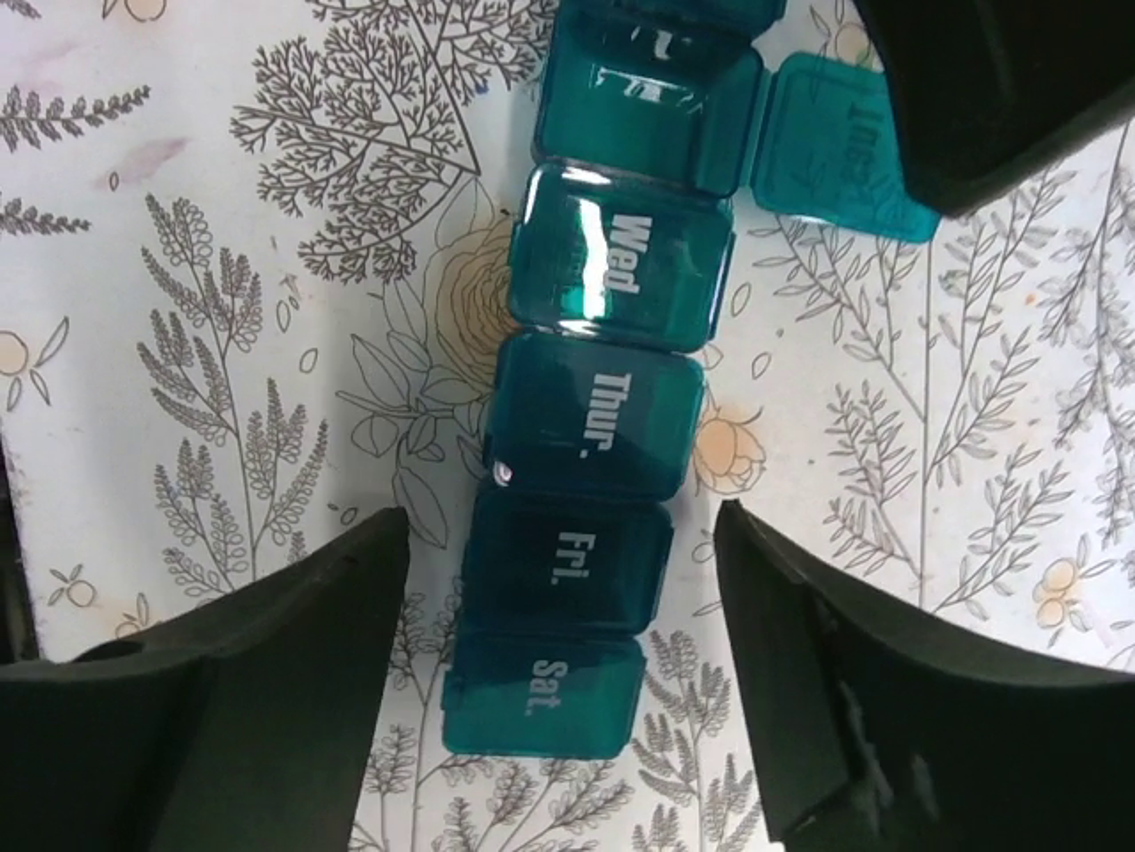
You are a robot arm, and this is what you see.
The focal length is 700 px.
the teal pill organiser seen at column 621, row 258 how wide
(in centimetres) 3.9 cm
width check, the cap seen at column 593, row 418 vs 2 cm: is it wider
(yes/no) Yes
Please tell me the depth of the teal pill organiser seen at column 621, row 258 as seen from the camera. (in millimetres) 126 mm
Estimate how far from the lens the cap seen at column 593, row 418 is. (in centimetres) 13.0 cm
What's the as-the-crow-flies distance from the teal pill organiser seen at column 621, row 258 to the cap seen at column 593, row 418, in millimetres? 29 mm
